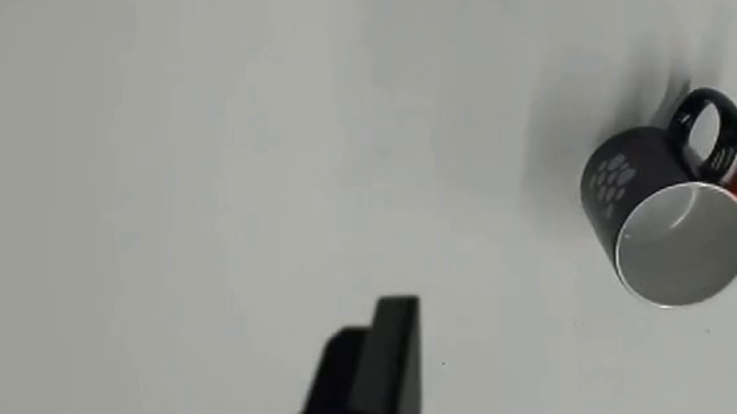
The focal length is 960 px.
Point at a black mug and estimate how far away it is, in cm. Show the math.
Location: (670, 223)
Opposite edges: (643, 127), (725, 286)
Apparent span = √((725 − 643)² + (286 − 127)²) = 179 px
Actual span ≈ 11.7 cm
Distance from the camera = focal length × actual span / apparent span = 960 × 11.7 / 179 = 62.7 cm
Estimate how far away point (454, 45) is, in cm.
60.6
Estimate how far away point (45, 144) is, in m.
0.601
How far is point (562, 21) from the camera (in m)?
0.607
